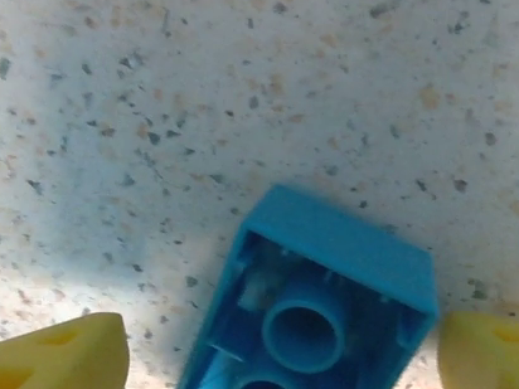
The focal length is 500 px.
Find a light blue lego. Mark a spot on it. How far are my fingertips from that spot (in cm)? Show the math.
Where the fingertips would meet: pixel (282, 337), depth ≈ 9.3 cm
Light blue lego: pixel (321, 310), depth ≈ 7.5 cm
Ahead = object depth - fingertip depth = 7.5 - 9.3 = -1.8 cm
Right of the fingertips ≈ 0.6 cm
Down from the fingertips ≈ -1.1 cm
Total distance = sqrt(ahead^2 + right^2 + down^2) = sqrt((-1.8)^2 + 0.6^2 + (-1.1)^2) = 2.2 cm
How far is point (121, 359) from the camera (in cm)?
9.1
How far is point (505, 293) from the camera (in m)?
0.091
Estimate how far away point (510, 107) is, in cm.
8.3
